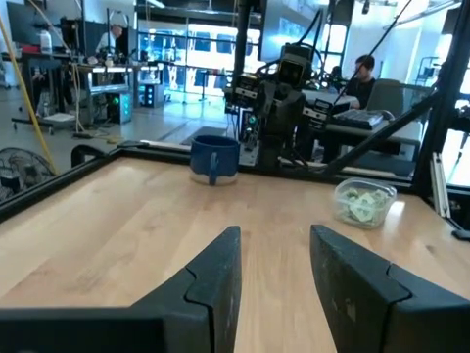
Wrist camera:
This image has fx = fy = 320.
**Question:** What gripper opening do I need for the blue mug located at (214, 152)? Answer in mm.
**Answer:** 99

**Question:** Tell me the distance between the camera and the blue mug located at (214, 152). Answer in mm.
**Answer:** 622

